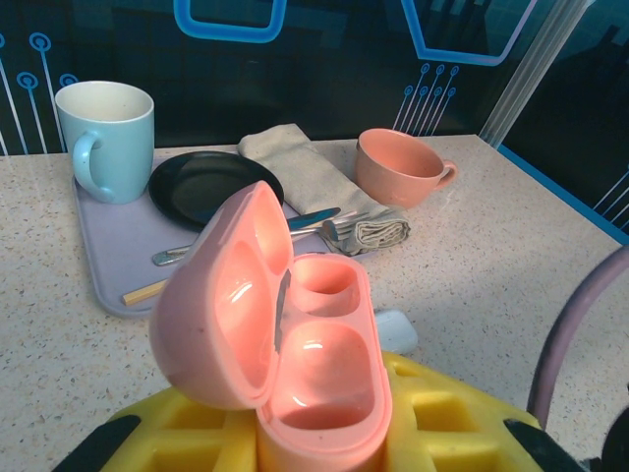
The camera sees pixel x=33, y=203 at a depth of 38.4 centimeters.
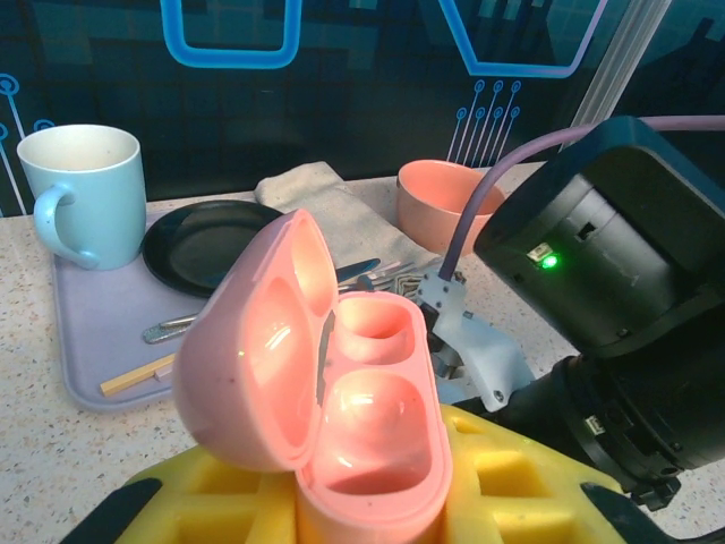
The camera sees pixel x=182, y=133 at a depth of 46.1 centimeters.
